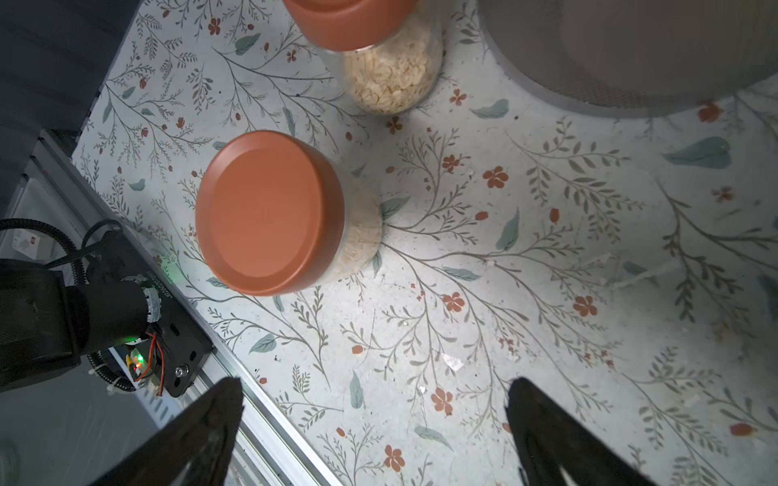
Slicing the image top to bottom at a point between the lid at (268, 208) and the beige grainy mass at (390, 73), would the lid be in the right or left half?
left

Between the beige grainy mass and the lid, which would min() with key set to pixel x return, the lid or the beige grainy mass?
the lid

